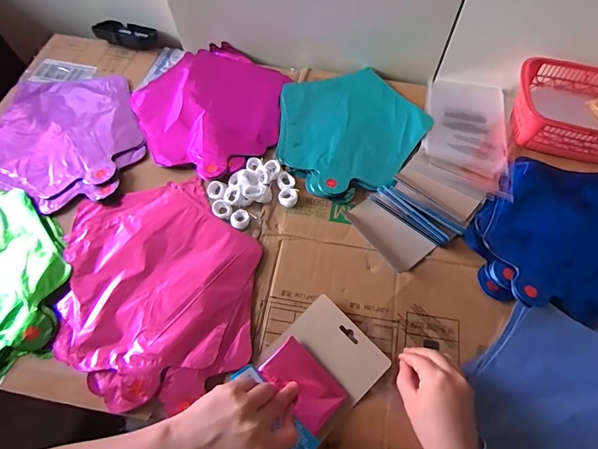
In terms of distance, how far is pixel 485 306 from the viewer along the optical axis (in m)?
0.465

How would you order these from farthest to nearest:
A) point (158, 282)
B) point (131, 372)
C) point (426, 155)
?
point (426, 155), point (158, 282), point (131, 372)

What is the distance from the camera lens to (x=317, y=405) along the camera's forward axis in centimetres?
41.9

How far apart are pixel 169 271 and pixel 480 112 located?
1.790ft

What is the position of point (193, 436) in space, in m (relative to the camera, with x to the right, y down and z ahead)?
(-0.097, 0.195, 0.348)

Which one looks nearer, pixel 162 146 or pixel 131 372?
pixel 131 372

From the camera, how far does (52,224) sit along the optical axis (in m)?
0.531

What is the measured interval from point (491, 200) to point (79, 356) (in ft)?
1.863

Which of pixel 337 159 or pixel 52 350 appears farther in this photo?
pixel 337 159

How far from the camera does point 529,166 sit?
551mm

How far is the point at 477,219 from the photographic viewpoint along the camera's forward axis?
0.513 meters

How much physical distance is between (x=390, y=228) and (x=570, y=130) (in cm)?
29.2

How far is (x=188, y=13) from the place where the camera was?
64.0 cm

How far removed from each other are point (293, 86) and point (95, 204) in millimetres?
363

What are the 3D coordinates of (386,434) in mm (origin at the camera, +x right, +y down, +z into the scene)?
(98, 234, 412)

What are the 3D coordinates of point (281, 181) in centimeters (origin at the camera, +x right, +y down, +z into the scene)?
(-2.6, -6.4, 54.9)

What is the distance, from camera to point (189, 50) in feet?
2.276

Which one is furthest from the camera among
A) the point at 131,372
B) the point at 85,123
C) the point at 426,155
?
the point at 85,123

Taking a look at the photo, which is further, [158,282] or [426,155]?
[426,155]

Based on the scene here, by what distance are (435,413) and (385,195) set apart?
28.0 cm

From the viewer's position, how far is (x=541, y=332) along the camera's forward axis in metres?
0.436

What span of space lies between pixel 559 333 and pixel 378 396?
231mm

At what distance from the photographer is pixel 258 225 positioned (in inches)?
20.58
